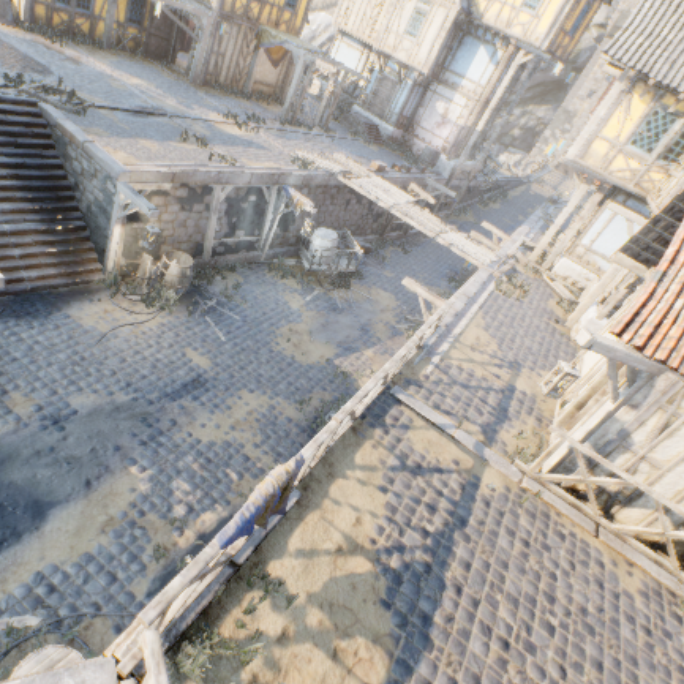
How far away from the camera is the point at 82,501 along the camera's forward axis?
874cm

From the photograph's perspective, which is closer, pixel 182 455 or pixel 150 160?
pixel 182 455

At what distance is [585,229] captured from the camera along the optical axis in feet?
67.3

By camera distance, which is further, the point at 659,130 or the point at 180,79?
the point at 180,79

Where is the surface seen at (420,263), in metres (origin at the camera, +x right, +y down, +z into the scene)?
(3.92, -4.01, 27.06)

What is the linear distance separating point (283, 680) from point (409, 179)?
24.3 m

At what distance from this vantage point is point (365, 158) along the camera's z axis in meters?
25.5

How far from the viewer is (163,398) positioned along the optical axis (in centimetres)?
1163

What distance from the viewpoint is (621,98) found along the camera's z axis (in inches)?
721

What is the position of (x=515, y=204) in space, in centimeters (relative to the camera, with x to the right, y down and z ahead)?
(1225, -978, 3860)

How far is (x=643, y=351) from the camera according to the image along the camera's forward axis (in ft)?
27.3

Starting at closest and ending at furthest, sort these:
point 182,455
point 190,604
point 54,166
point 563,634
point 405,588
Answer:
point 190,604 → point 405,588 → point 563,634 → point 182,455 → point 54,166

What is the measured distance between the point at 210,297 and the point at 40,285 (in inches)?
196

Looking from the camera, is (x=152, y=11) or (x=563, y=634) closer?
(x=563, y=634)

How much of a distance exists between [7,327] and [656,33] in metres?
21.2

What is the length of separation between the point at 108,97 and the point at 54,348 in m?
10.1

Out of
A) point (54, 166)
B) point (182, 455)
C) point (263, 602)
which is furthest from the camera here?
point (54, 166)

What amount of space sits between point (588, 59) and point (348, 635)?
64.7 meters

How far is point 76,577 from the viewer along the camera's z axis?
768cm

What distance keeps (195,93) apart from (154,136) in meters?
7.52

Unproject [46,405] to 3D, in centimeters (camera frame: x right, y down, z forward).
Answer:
(-626, 134, 1002)

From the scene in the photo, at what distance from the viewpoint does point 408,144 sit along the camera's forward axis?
3046 cm

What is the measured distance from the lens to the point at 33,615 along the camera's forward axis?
275 inches
